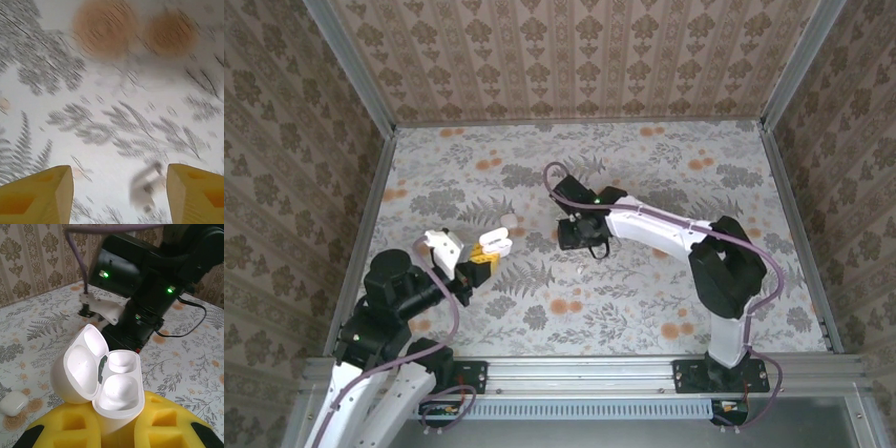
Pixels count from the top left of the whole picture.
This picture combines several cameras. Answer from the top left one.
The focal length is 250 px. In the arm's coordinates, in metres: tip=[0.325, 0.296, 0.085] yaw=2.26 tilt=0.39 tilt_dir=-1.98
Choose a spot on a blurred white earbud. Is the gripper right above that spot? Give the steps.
Blurred white earbud: pixel (145, 189)
Where the gripper would land: (138, 125)
Offset right in the picture ≈ 0.004 m
Offset up in the picture ≈ -0.046 m
Picture right, in the arm's axes = (cos(yaw), sin(yaw)) = (cos(2.26), sin(2.26)) = (-0.636, 0.772)
Picture up, in the arm's axes = (-sin(yaw), cos(yaw)) = (-0.772, -0.636)
Move = offset right · picture right + offset up · picture up = 0.004 · (-0.636, 0.772) + (-0.046) · (-0.772, -0.636) = (0.033, 0.032) m
New position = tip + move = (0.325, 0.296) + (0.033, 0.032) = (0.358, 0.328) m
Length of the move = √(0.033² + 0.032²) = 0.046 m
Lined up (within 0.02 m)? 0.046 ≥ 0.02, so no
